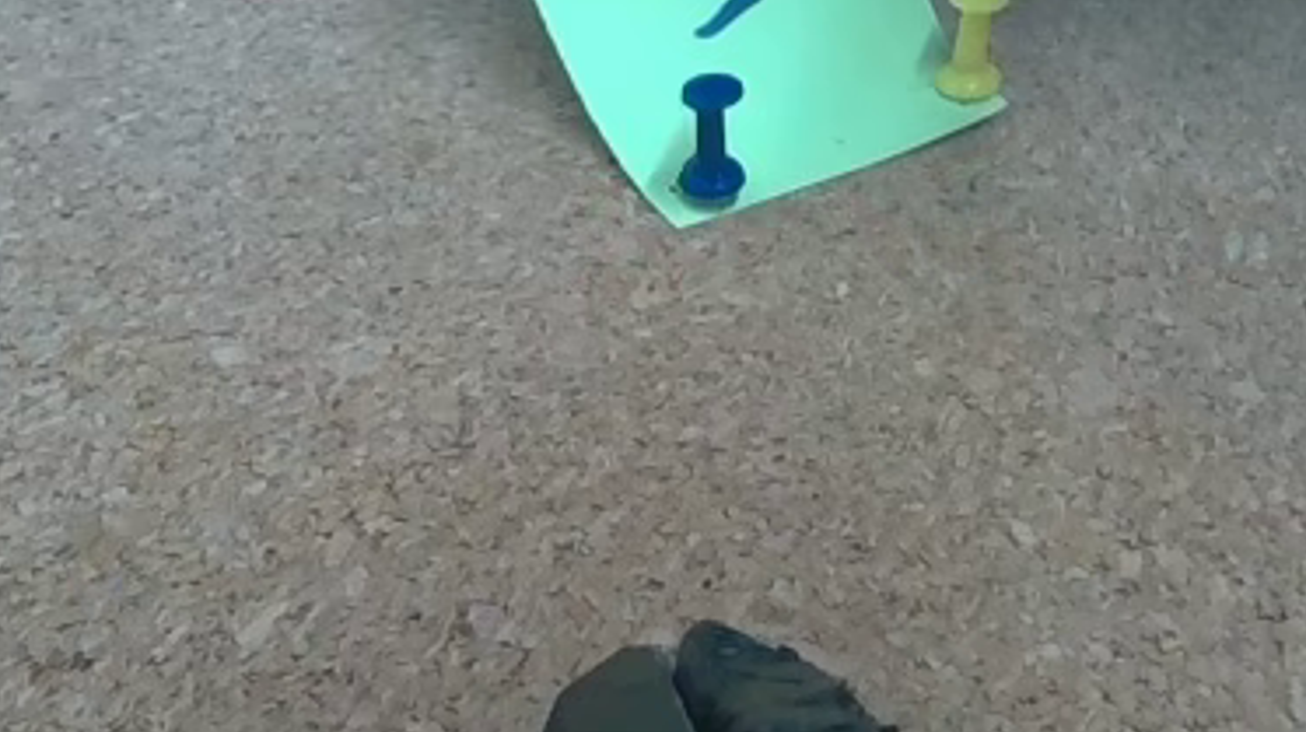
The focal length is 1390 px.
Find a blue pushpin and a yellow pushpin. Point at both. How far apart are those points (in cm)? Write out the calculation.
Blue pushpin: pixel (716, 138), depth ≈ 15.4 cm
Yellow pushpin: pixel (975, 36), depth ≈ 16.9 cm
Offset across the image ≈ 3.8 cm
Depth offset = 16.9 - 15.4 = 1.5 cm
Total distance = sqrt(offset across the image^2 + depth offset^2) = sqrt(3.8^2 + 1.5^2) = 4.1 cm
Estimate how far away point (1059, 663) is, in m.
0.11
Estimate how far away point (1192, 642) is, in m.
0.12
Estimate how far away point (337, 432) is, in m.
0.13
